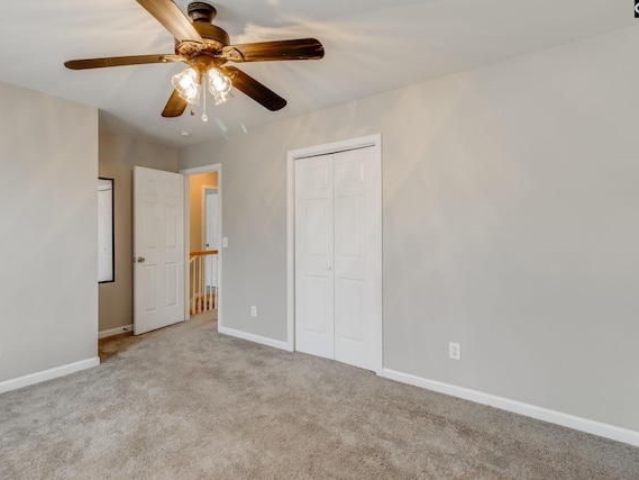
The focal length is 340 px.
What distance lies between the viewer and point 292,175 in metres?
3.59

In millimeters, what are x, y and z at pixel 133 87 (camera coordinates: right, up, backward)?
(-1483, 1213, -2686)

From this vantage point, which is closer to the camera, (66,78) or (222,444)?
(222,444)

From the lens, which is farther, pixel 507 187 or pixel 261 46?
pixel 507 187

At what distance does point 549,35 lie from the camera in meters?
2.12

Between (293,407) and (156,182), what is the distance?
10.7 ft

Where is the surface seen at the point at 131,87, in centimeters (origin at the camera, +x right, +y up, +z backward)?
(-149, 121, -269)

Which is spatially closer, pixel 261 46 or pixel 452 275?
pixel 261 46

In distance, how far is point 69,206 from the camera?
2996mm

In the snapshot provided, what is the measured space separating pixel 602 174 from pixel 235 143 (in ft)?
11.1

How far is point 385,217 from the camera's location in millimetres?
2965

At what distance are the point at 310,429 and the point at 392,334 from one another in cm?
110

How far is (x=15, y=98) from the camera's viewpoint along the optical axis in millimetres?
2668

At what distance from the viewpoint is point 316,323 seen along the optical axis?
11.5 ft

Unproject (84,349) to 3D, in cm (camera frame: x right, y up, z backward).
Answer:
(-217, -100, -310)

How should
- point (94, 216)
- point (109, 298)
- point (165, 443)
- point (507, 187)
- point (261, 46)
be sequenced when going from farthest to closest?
point (109, 298)
point (94, 216)
point (507, 187)
point (165, 443)
point (261, 46)

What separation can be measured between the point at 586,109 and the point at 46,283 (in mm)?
4211

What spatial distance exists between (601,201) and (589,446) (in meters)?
1.44

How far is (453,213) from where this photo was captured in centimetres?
265

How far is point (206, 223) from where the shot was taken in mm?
6806

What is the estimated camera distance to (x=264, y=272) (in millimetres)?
3805

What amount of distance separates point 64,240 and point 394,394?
3.09 meters

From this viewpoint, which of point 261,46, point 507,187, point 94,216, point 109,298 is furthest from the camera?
point 109,298
